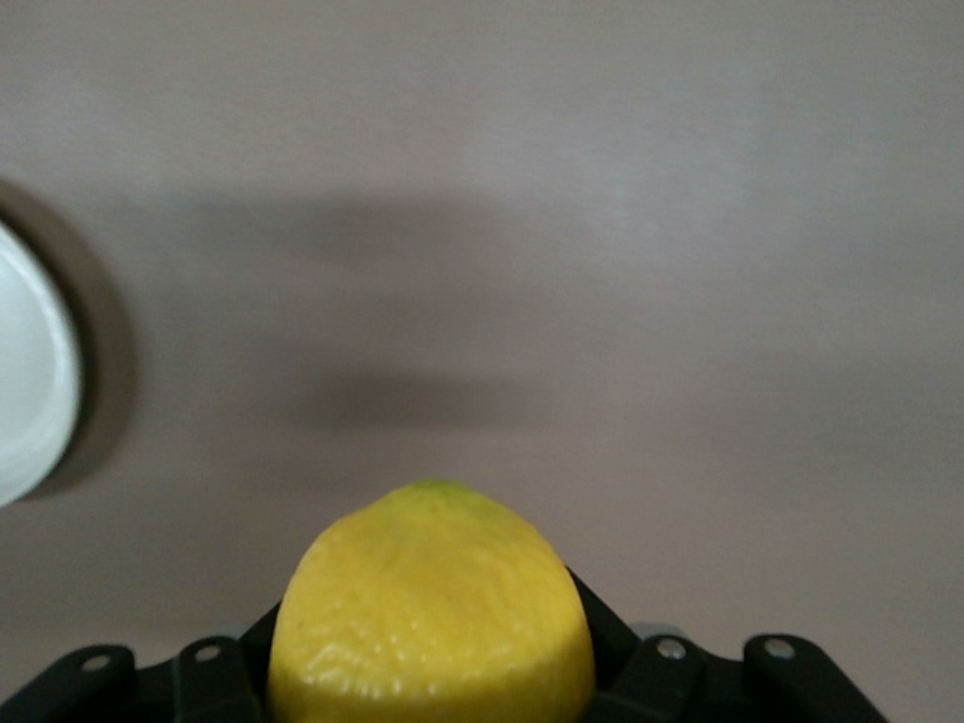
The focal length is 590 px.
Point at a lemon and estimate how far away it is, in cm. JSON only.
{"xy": [430, 609], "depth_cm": 10.3}
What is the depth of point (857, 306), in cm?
28.5
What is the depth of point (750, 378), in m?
0.30
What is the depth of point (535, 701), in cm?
9.9
